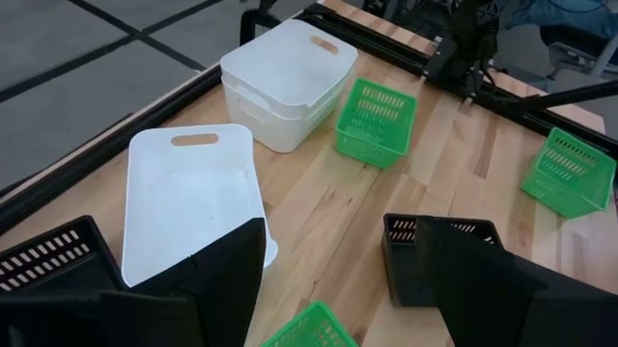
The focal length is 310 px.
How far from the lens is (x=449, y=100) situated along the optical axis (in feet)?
2.202

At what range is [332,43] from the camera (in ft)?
1.607

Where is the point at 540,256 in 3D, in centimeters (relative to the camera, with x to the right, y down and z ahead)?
(34.4, 12.1, 46.7)

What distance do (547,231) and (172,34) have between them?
2.229m

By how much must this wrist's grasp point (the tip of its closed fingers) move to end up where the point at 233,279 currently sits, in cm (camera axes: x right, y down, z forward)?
(-2.9, 0.5, -3.5)

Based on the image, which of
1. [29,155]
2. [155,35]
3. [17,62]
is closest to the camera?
[29,155]

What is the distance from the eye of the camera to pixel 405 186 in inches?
19.66

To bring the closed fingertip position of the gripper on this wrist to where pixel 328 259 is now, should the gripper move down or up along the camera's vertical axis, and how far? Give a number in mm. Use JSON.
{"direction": "down", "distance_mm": 87}

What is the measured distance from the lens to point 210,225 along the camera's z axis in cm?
39.4

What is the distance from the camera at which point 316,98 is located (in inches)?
17.52

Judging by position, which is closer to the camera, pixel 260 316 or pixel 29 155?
pixel 260 316

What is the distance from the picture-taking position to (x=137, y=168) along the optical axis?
0.357m

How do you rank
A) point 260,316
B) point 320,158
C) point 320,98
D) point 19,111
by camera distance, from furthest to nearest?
point 19,111, point 320,158, point 320,98, point 260,316

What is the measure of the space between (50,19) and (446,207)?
2463 mm

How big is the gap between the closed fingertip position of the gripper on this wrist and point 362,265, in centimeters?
31.4

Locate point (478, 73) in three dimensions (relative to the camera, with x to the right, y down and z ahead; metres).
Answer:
(0.363, -0.225, 0.677)

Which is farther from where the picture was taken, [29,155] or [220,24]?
[220,24]

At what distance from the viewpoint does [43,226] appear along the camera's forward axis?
355mm

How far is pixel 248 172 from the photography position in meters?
0.425

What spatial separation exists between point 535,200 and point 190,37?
212.7 centimetres

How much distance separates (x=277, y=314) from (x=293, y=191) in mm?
170

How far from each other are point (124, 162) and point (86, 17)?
7.041ft

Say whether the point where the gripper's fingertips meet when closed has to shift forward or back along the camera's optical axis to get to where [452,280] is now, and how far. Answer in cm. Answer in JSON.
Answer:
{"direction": "back", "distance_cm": 2.7}

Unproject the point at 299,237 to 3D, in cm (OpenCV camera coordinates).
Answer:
(-1.6, 8.0, 41.1)

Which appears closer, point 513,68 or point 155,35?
point 155,35

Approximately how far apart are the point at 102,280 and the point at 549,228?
2.092 ft

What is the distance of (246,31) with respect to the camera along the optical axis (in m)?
0.680
